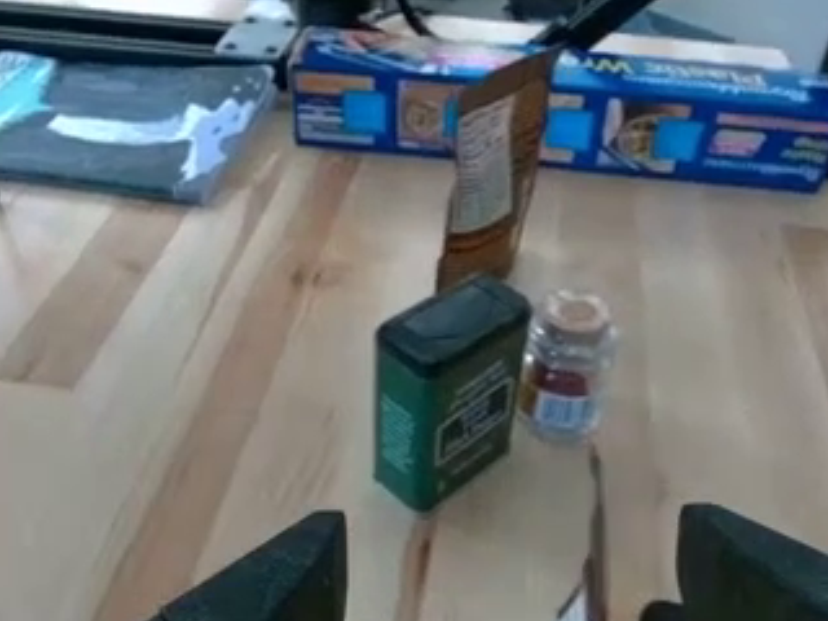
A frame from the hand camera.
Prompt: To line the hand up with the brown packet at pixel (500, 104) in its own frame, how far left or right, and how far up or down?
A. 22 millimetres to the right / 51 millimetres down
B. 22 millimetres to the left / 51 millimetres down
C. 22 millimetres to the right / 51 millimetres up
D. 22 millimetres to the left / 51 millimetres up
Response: C. 22 millimetres to the right / 51 millimetres up

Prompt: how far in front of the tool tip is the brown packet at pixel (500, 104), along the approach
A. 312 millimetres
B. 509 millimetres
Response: A. 312 millimetres

